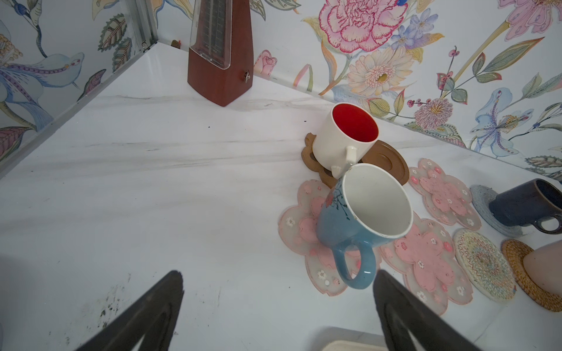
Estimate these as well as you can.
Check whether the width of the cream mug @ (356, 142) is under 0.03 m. no
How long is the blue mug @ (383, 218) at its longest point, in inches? approximately 4.5 in
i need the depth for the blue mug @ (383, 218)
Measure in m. approximately 0.232 m
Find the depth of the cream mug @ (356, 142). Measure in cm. approximately 28.0 cm
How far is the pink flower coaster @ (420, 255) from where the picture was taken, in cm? approximately 30.8 cm
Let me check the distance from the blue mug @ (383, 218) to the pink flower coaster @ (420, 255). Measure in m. approximately 0.144 m
